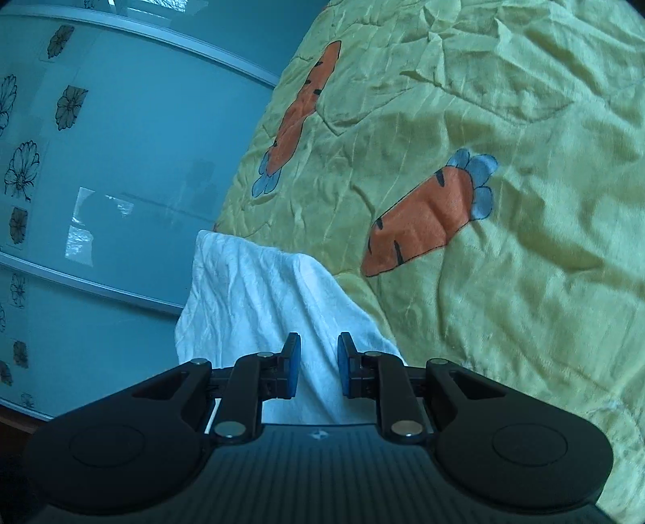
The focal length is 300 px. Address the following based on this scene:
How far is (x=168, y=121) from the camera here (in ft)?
2.277

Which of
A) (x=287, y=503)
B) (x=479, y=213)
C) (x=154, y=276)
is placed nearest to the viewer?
(x=287, y=503)

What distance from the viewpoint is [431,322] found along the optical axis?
131 mm

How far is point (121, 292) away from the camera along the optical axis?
774 millimetres

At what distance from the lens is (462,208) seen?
5.13 inches

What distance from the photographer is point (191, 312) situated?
0.448m

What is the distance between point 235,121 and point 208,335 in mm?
660

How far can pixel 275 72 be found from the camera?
0.776 metres

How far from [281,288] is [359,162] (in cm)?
11.0

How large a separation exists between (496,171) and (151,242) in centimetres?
87.6

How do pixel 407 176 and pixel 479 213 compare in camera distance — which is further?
pixel 407 176

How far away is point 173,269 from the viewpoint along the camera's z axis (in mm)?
841

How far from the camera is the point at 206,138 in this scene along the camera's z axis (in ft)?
2.499

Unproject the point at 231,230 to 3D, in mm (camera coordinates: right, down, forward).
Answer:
(-123, -53, 419)

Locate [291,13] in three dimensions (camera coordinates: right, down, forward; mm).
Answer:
(-86, -827, 724)

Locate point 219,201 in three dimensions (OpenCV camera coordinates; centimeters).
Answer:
(-29.0, -19.5, 84.3)

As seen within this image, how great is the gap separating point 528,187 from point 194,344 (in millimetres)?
445

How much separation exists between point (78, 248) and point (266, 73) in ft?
2.480

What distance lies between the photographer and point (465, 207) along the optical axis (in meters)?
0.129

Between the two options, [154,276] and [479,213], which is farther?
[154,276]

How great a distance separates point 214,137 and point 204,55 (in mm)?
257

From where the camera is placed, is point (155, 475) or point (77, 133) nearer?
point (155, 475)

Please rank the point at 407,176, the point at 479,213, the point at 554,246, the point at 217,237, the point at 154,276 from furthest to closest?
the point at 154,276
the point at 217,237
the point at 407,176
the point at 479,213
the point at 554,246
